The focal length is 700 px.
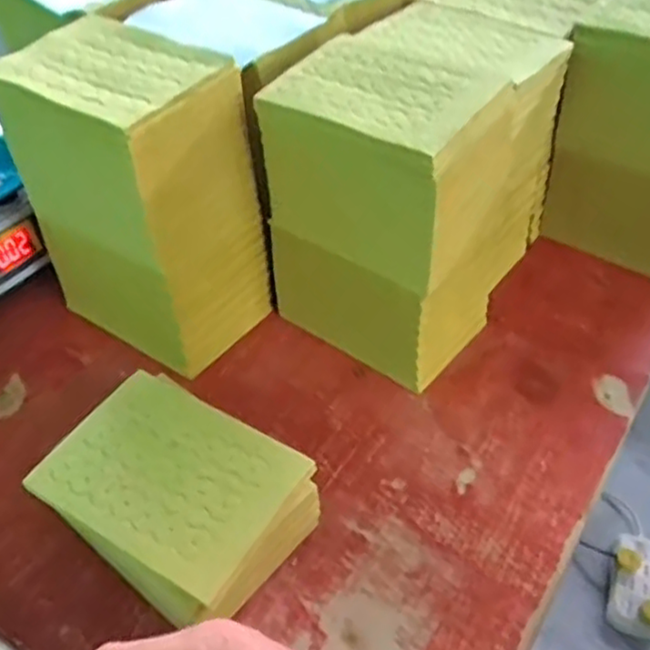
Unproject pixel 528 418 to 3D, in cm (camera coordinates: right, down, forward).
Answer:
(17.2, 7.9, 59.1)

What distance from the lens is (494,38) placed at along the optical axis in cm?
60.7

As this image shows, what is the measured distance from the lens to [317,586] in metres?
0.48

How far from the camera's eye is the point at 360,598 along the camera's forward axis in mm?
475

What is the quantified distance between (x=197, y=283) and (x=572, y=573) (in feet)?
3.78

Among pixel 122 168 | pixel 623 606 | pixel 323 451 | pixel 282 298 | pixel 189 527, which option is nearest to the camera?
pixel 189 527

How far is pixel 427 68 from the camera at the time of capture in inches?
20.69

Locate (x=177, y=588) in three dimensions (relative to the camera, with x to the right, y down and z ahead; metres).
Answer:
(-0.088, 0.156, 0.413)

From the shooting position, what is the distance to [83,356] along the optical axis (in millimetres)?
621

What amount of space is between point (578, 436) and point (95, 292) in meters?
0.43

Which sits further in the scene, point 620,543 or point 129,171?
point 620,543

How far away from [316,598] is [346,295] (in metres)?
0.24

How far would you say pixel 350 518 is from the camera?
51.7 centimetres

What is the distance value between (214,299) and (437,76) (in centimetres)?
25.6

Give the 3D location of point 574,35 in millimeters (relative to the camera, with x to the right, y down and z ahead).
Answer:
(223, -259, 624)

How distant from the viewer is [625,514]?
1471mm

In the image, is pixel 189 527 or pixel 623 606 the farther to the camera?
pixel 623 606

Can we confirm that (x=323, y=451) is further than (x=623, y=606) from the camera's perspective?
No

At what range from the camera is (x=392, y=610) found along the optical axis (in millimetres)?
469

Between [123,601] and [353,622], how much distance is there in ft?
0.51

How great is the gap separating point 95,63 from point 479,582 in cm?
47.3

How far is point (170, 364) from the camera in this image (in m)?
0.62

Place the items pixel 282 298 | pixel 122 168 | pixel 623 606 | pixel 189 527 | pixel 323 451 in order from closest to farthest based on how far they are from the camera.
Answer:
pixel 189 527
pixel 122 168
pixel 323 451
pixel 282 298
pixel 623 606
